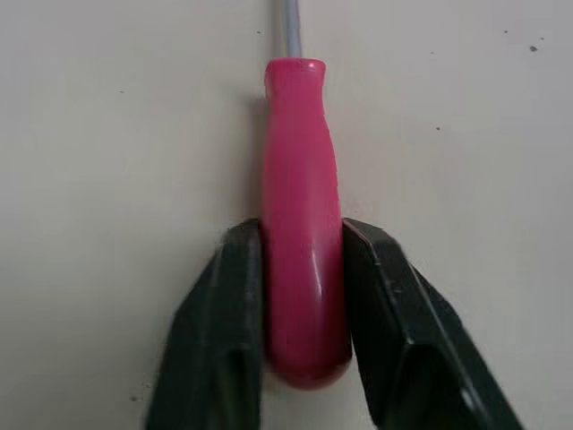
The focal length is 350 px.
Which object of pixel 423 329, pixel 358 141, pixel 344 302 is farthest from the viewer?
pixel 358 141

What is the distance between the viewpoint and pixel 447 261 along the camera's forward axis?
0.324 feet

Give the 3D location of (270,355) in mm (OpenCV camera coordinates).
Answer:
(-4, 30, 75)

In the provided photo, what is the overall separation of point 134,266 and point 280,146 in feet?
0.164

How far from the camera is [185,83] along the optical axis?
109 millimetres

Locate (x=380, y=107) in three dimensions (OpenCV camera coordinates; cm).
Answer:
(3.0, -3.4, 11.2)

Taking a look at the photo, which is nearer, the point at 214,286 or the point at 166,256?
the point at 214,286

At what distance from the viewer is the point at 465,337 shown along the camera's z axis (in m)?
0.058

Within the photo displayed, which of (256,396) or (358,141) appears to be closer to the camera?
(256,396)

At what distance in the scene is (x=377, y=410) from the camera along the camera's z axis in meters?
0.064

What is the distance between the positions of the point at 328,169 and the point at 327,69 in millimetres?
40

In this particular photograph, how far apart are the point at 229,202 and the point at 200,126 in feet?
0.085

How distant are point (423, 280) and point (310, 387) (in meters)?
0.033

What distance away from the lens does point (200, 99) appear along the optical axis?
0.107m

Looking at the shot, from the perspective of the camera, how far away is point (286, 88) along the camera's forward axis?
105 millimetres

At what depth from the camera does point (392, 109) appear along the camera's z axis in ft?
0.367

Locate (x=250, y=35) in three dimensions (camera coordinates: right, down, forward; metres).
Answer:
(-0.012, -0.059, 0.115)

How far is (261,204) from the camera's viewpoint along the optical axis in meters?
0.097

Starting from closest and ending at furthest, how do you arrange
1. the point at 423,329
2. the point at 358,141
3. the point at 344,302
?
the point at 423,329
the point at 344,302
the point at 358,141

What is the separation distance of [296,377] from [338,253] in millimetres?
29

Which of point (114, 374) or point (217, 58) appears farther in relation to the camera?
point (217, 58)

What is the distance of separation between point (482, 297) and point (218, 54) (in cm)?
10.8

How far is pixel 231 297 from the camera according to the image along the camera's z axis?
0.062 meters
